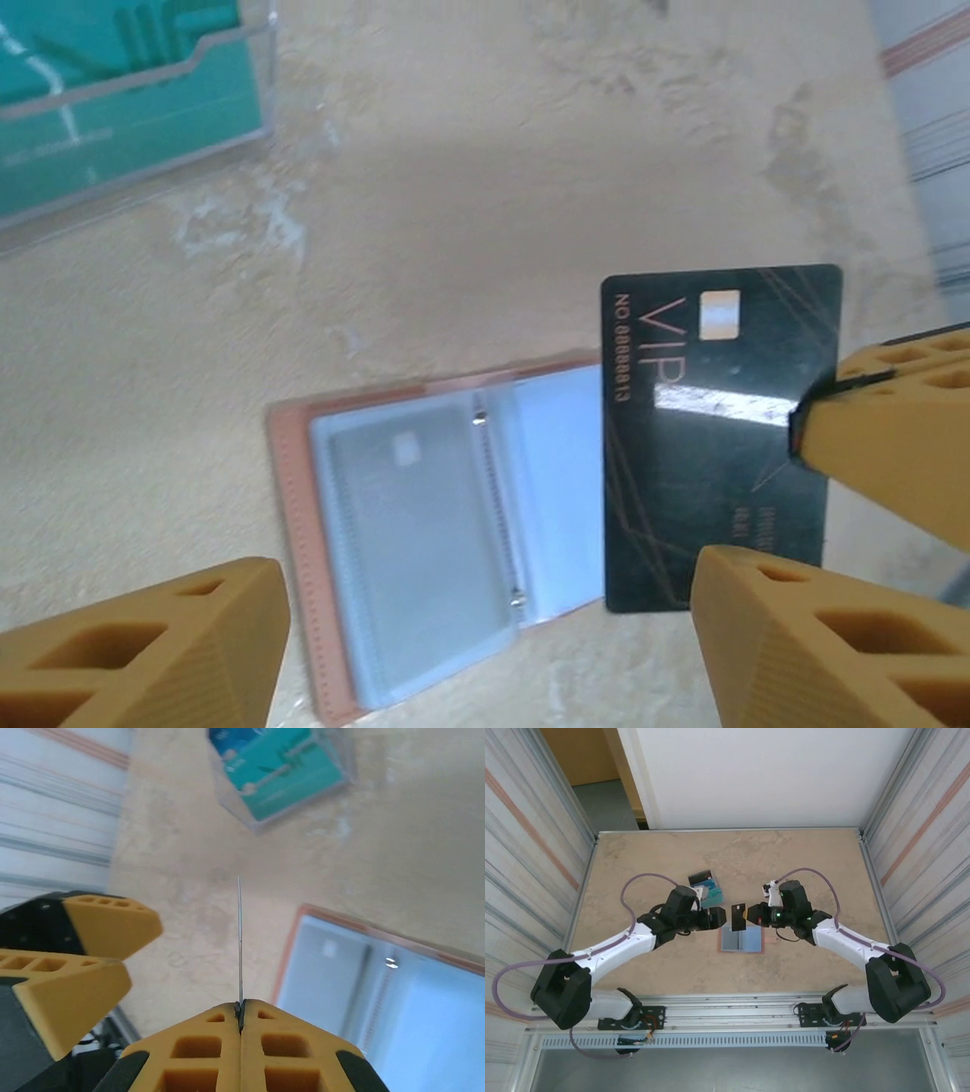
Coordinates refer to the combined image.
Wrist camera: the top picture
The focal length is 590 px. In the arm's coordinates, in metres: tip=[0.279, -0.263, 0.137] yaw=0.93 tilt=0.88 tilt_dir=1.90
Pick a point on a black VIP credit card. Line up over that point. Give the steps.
Black VIP credit card: pixel (711, 434)
Spot straight below the gripper: (273, 535)
Gap right in the image ≈ 0.067 m
Gap up in the image ≈ 0.027 m
Image right, in the arm's axes = (cos(yaw), sin(yaw)) = (cos(0.93), sin(0.93)) = (0.598, 0.802)
Image up, in the arm's axes = (-sin(yaw), cos(yaw)) = (-0.802, 0.598)
Move = gap right · image right + gap up · image up = 0.067 · (0.598, 0.802) + 0.027 · (-0.802, 0.598) = (0.018, 0.070) m
Target = tip + move = (0.279, -0.263) + (0.018, 0.070) = (0.297, -0.193) m
Length of the move = √(0.018² + 0.070²) = 0.072 m
Lined up before the move (within 0.02 m)? 0.072 ≥ 0.02, so no
